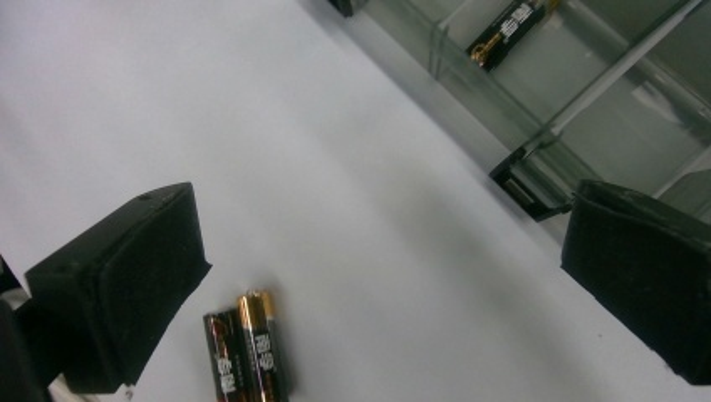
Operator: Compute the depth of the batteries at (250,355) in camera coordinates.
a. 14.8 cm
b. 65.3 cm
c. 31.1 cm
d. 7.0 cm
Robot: a
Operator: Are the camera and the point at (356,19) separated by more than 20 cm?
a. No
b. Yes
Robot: a
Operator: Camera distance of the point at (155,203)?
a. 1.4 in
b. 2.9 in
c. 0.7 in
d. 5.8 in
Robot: b
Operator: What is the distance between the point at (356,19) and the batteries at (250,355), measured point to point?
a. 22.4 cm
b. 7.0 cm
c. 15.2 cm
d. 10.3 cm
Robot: c
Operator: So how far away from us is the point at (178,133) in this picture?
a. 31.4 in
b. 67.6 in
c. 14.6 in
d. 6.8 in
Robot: d
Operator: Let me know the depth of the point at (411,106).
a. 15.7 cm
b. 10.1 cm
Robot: a
